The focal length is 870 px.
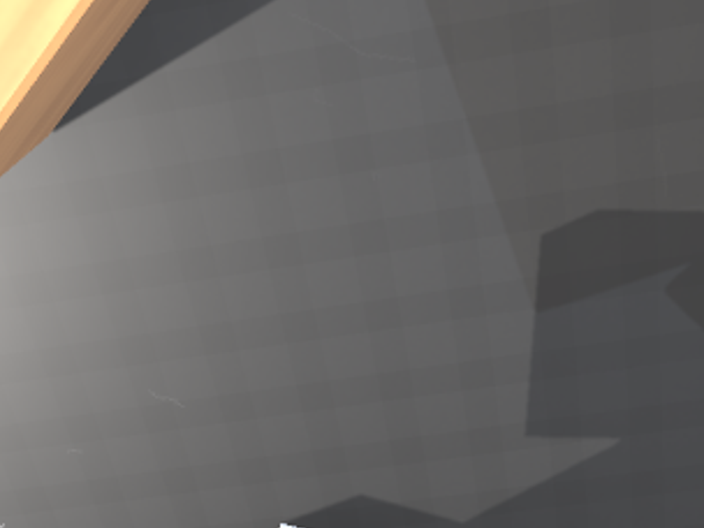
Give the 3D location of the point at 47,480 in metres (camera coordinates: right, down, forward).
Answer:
(-0.038, 0.027, 0.110)

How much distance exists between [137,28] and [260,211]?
0.022 metres

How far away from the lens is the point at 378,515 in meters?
0.111

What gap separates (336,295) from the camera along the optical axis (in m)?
0.098

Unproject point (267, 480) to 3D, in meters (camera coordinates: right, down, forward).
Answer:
(-0.011, 0.027, 0.109)

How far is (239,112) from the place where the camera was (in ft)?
0.292

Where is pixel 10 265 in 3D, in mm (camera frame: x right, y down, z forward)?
(-38, 0, 97)

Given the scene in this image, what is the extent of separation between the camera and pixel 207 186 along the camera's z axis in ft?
0.304

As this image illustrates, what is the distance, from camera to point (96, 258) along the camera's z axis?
0.096 m

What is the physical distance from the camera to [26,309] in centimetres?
9.9

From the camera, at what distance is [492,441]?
0.347 feet

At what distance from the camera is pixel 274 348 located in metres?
0.101

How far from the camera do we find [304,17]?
85mm
